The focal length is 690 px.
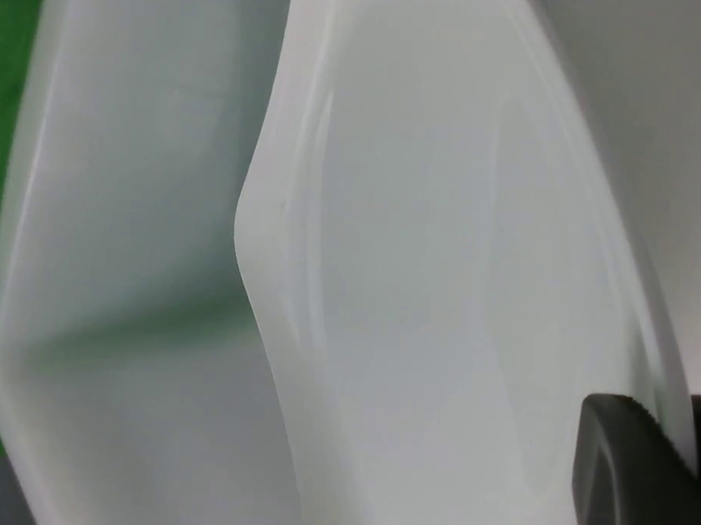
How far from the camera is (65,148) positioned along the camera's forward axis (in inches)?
11.12

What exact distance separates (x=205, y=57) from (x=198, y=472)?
0.614ft

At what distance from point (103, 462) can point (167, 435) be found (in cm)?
3.2

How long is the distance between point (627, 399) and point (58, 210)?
255 mm

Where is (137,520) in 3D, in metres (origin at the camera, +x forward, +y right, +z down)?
(0.300, -0.091, 0.111)

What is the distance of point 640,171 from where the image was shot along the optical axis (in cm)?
23.7

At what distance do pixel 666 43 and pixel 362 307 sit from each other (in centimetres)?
14.6

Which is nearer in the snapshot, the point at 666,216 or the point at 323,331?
the point at 666,216

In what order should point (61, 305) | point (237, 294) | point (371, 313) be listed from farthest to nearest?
point (237, 294) → point (61, 305) → point (371, 313)

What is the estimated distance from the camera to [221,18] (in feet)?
0.936

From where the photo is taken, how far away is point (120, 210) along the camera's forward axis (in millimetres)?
315

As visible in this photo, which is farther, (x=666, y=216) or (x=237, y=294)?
(x=237, y=294)

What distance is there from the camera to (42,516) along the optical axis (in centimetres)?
29.2

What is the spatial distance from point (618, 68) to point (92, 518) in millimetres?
273

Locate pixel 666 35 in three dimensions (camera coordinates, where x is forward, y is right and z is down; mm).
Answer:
(229, 105, -76)

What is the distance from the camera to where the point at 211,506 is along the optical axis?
1.030 ft

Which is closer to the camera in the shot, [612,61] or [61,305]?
[612,61]

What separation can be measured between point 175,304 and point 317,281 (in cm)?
11.4

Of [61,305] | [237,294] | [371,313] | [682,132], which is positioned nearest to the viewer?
[682,132]

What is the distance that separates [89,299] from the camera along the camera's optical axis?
337mm

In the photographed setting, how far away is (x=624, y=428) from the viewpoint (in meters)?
0.102

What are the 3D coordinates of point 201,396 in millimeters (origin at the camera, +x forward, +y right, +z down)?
(361, -77, 70)

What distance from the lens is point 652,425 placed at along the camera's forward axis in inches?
4.04
